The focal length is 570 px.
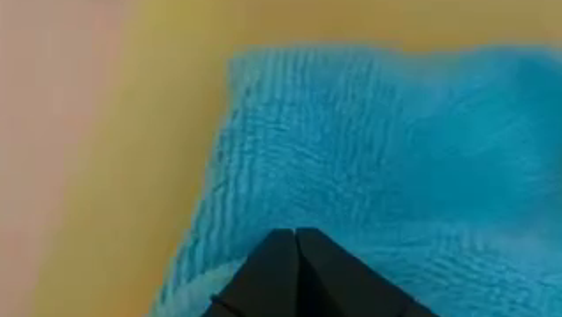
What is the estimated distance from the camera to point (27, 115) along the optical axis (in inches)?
6.11

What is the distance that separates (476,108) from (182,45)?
7.9 cm

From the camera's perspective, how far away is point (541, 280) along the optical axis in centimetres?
12.3

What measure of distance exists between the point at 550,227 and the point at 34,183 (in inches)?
5.03

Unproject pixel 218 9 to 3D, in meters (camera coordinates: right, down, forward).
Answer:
(-0.018, -0.043, 0.163)

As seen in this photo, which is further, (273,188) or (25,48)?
(25,48)

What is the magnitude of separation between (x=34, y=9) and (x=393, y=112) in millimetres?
110

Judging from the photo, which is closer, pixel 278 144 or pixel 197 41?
pixel 278 144

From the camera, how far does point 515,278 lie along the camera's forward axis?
12.2 centimetres

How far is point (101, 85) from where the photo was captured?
157mm

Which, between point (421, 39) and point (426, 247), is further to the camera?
point (421, 39)

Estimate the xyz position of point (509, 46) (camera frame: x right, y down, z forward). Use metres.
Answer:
(0.061, -0.030, 0.157)

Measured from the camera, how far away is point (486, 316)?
0.388 feet

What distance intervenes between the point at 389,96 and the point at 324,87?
0.015m

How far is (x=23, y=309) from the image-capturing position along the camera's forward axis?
14.0cm

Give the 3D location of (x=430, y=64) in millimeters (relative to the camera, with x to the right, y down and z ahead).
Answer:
(35, -22, 140)

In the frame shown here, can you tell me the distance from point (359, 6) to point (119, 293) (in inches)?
3.97

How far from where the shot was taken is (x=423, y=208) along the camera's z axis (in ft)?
0.427

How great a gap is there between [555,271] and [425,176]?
3.3cm

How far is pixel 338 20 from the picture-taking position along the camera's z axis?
0.161 meters

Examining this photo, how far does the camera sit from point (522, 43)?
15.7cm
